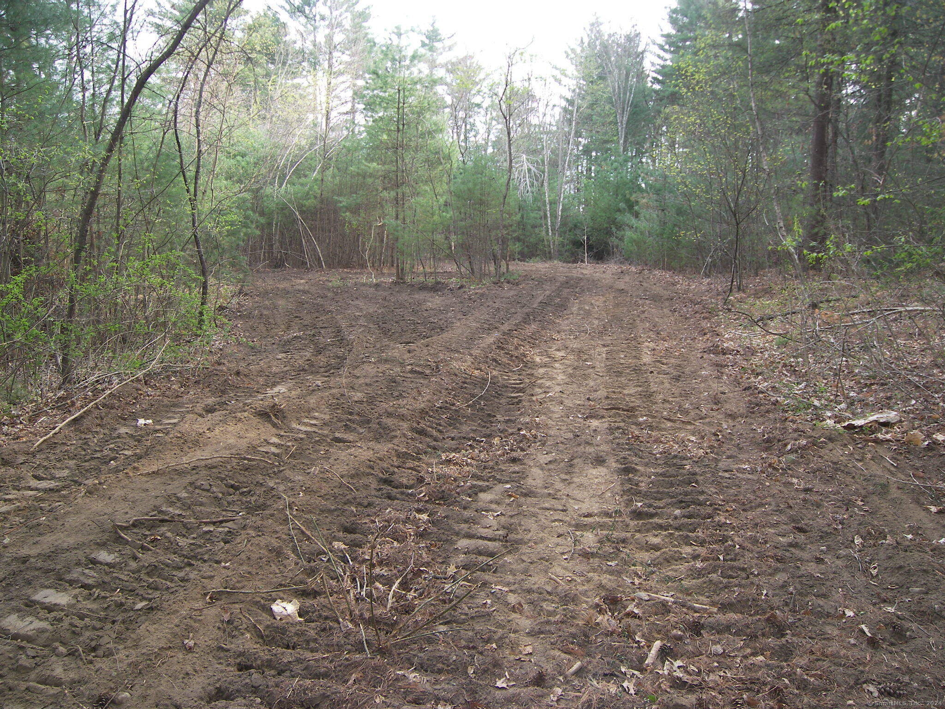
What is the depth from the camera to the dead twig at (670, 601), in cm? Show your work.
Edges: (634, 594), (716, 610)
Physical size parallel to the image plane: about 37.7 cm
Apparent size = sqrt((716 - 634)^2 + (610 - 594)^2) = 84 px
Focal length: about 660 px
Depth = focal length * physical size / apparent size = 660 * 37.7 / 84 = 296.2 cm
